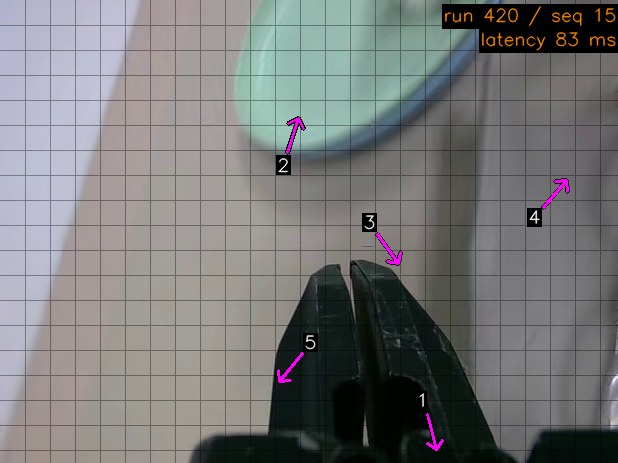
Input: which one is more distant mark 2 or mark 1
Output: mark 2
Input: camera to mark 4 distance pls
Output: about 14.2 cm
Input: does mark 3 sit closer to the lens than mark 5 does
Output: no
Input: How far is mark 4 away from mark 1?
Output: about 12.9 cm
